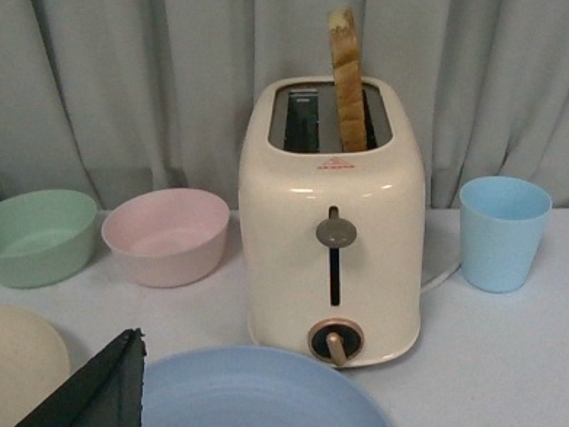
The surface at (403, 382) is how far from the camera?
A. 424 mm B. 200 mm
A

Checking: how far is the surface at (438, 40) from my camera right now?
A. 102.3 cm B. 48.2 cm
B

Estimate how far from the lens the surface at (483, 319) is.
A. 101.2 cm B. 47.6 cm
B

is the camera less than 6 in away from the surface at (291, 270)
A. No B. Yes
A

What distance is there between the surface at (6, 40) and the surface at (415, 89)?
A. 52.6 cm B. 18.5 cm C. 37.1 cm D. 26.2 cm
C

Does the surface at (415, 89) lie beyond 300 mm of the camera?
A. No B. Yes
B

